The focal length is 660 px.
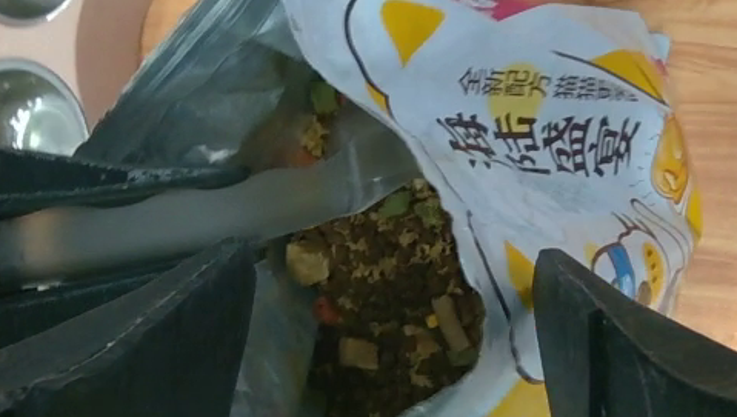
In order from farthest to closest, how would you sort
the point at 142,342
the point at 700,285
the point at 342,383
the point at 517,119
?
the point at 700,285, the point at 342,383, the point at 517,119, the point at 142,342

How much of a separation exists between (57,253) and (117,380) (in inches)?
5.08

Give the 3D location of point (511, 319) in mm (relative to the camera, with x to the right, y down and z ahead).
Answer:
(34, 26, 154)

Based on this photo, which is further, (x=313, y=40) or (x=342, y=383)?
(x=342, y=383)

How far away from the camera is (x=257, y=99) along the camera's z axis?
231mm

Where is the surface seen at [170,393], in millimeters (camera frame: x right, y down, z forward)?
(-28, 26, 98)

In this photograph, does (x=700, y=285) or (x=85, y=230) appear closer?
(x=85, y=230)

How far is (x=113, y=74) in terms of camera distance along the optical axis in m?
0.499

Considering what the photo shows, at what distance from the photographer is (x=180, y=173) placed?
0.207 meters

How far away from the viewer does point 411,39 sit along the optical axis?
0.188 metres

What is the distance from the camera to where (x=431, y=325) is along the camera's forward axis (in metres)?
0.318

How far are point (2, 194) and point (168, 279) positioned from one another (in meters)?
0.085

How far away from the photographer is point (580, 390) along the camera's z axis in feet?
0.315

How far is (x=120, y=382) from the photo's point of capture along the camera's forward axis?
3.33 inches

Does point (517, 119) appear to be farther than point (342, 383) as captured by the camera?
No

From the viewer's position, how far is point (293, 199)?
22.5cm

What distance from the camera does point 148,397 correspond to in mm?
91

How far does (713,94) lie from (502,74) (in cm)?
25.6

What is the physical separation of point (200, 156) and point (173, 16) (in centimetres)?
31.2

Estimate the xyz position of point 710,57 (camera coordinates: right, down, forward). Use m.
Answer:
(0.211, -0.093, 0.387)

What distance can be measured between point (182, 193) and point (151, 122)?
0.029 m

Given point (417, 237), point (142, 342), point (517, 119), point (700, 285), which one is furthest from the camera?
point (700, 285)

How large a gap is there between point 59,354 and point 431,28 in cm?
13.8
